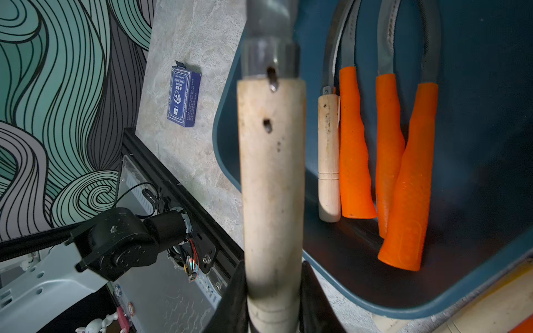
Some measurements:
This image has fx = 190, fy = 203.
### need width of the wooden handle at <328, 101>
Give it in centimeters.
2.0

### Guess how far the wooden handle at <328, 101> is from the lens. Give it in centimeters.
19.7

